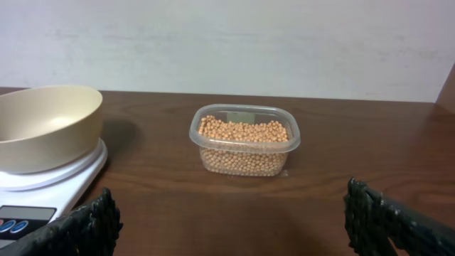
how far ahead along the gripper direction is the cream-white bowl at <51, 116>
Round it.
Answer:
approximately 11 in
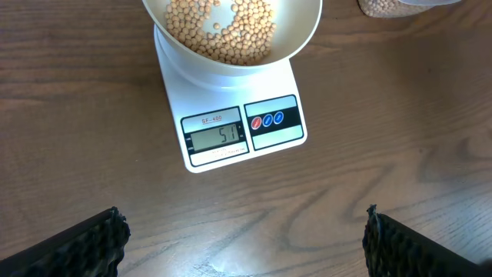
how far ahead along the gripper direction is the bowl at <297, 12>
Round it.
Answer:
approximately 8 in
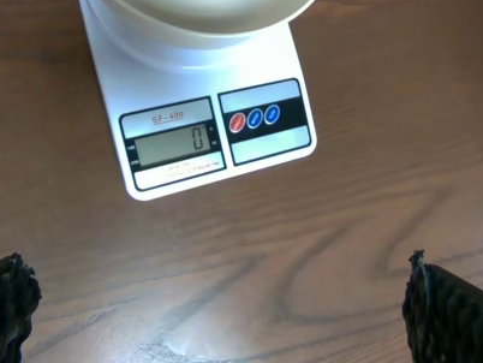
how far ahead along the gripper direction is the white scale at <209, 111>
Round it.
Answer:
approximately 8 in
